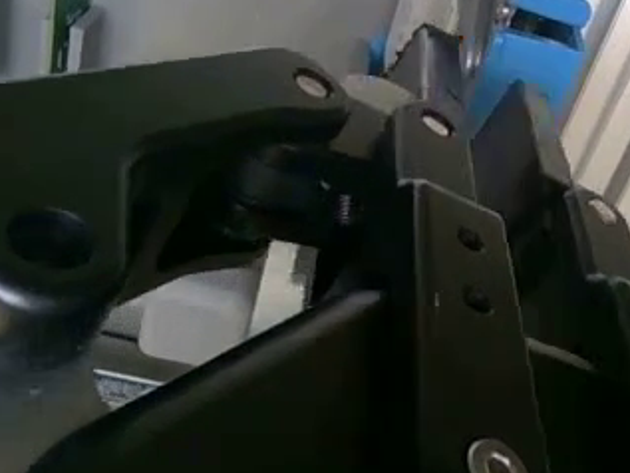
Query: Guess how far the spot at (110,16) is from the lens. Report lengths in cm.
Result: 34 centimeters.
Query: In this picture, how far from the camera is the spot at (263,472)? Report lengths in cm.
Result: 7 centimeters.
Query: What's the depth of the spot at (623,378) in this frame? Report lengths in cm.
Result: 9 centimeters.
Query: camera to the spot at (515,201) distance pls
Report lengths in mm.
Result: 133 millimeters.
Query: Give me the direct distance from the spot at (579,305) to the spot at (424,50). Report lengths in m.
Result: 0.08 meters.
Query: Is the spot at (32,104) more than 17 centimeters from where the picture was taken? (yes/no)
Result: No.
